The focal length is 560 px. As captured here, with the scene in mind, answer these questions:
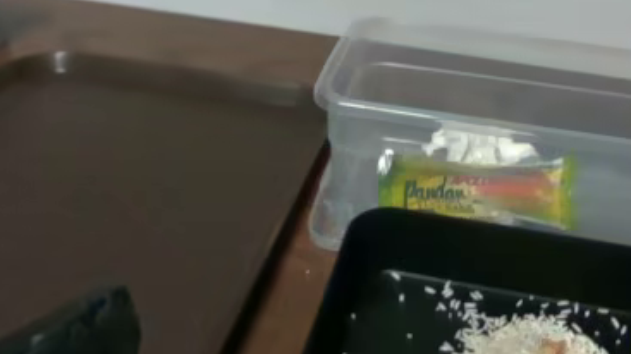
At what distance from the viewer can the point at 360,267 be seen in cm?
31.4

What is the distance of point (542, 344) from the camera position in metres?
0.277

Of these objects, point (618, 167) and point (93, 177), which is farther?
point (93, 177)

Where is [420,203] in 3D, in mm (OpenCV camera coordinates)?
(66, 16, 345)

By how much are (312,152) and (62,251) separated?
16.9 cm

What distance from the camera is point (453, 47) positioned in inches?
14.83

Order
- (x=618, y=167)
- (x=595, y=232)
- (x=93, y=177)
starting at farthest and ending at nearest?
(x=93, y=177), (x=618, y=167), (x=595, y=232)

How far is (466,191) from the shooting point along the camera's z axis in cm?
34.7

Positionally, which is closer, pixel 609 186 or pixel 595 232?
pixel 595 232

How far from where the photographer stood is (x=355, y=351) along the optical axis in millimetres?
284

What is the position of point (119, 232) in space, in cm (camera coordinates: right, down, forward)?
(-11.4, 3.2, 35.7)

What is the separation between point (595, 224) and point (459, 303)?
114mm

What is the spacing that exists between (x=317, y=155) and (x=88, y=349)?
0.327m

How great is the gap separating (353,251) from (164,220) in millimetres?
127

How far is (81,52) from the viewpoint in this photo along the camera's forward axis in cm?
53.9

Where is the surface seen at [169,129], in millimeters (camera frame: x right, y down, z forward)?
(-110, -38, 450)

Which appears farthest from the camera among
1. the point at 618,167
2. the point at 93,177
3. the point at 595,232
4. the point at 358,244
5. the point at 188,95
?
the point at 188,95

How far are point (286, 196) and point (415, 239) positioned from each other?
10.5 centimetres

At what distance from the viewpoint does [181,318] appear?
30.6 centimetres

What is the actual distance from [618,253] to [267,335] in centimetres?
18.6

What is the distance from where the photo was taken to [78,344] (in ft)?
0.291

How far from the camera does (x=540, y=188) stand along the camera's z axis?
348mm

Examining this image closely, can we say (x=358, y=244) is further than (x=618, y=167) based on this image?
No
